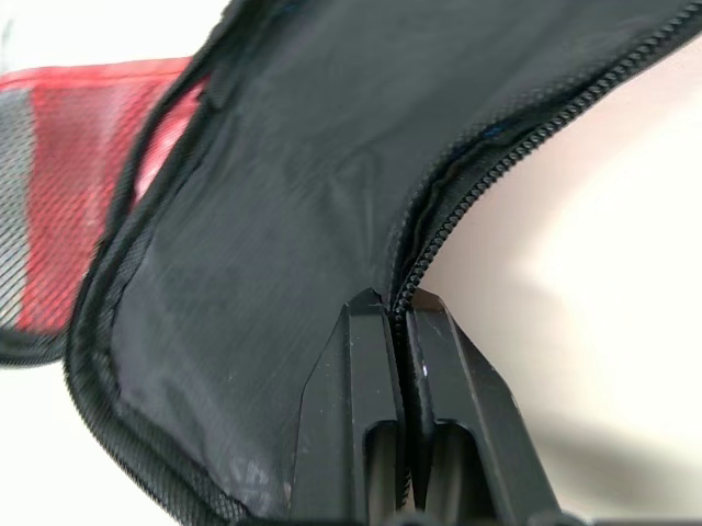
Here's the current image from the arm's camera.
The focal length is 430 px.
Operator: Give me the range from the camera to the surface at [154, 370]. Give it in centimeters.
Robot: 13.5 cm
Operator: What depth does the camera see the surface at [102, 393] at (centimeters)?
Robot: 14.0 cm
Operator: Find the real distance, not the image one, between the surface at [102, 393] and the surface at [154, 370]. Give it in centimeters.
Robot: 2.2 cm
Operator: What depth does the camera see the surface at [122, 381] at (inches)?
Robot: 5.5 in
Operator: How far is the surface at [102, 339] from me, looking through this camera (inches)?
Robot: 6.0 in
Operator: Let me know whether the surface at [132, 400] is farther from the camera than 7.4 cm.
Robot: Yep
